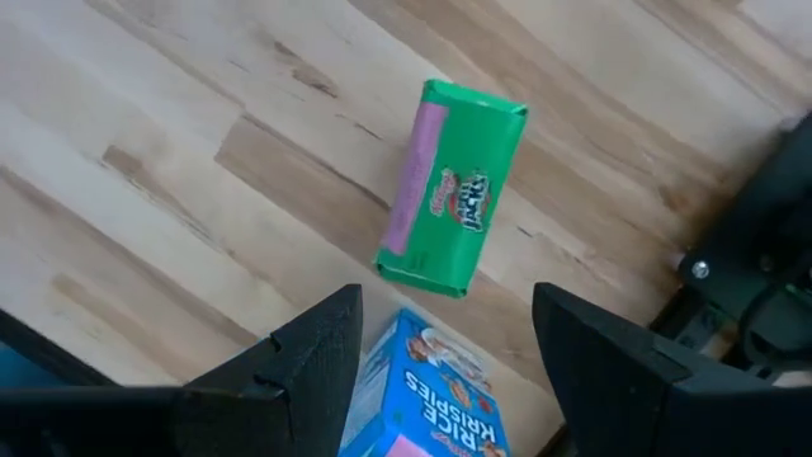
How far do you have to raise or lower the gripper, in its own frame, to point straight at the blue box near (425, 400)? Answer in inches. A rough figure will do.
down by 4
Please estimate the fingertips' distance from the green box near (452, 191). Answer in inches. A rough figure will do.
2
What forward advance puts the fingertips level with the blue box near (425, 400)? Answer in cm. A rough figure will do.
6
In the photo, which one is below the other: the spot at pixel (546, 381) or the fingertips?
the spot at pixel (546, 381)
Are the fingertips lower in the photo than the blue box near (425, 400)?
no
